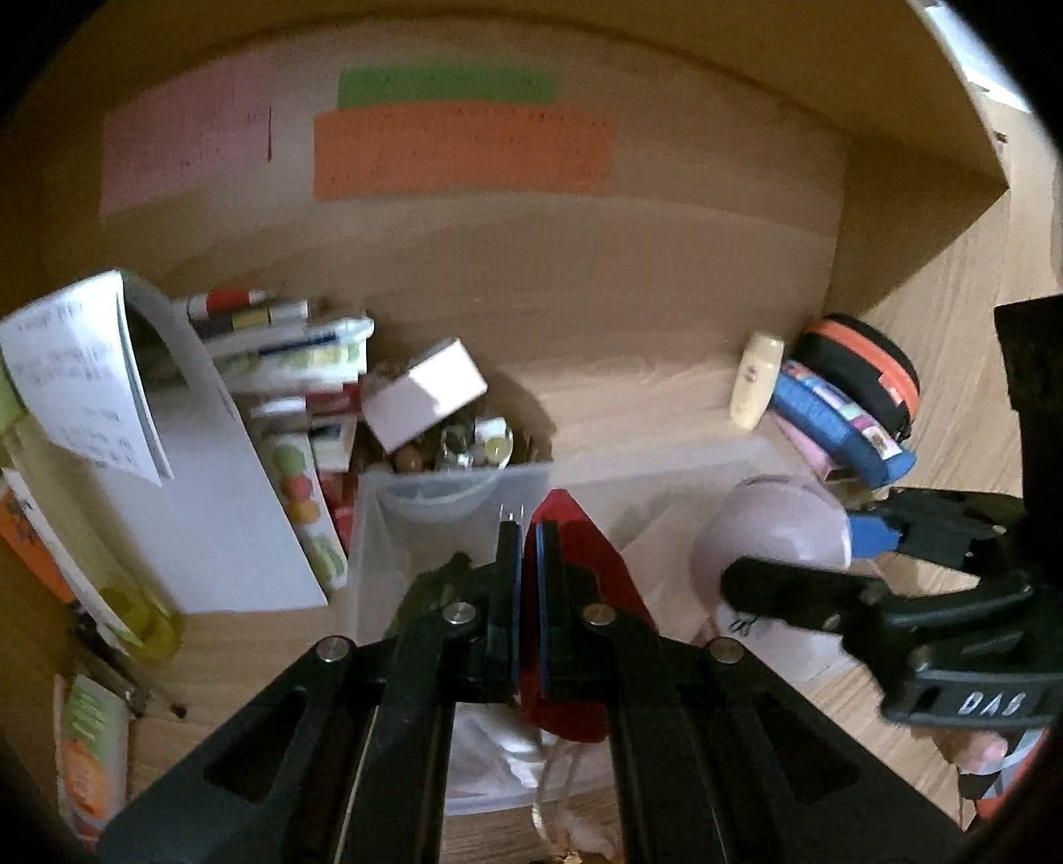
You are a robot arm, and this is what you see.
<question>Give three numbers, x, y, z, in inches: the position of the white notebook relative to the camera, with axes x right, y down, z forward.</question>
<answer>[-6.6, 1.5, 6.0]</answer>
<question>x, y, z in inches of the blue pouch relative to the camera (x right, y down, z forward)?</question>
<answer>[11.1, -0.1, 11.8]</answer>
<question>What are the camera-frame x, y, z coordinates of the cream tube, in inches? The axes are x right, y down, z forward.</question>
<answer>[8.7, -2.0, 14.1]</answer>
